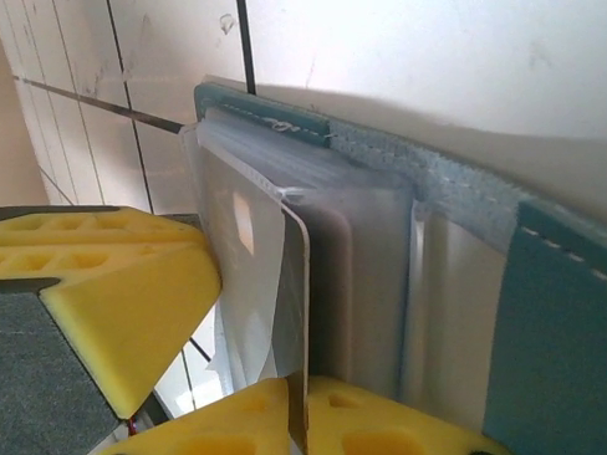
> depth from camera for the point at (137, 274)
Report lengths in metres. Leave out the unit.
0.108
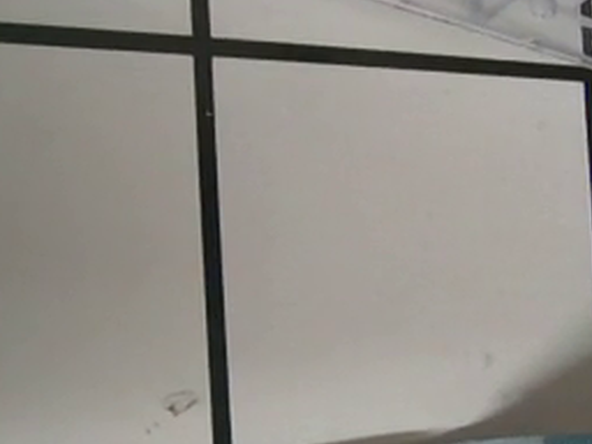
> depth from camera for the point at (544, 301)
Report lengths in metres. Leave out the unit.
0.214
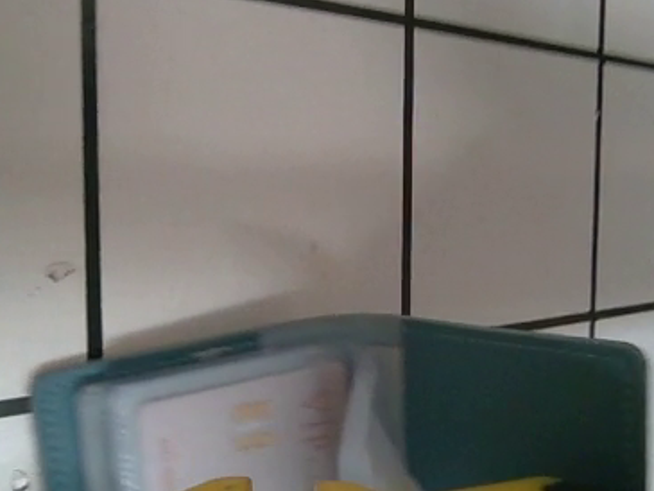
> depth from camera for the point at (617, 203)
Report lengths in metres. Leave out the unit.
0.291
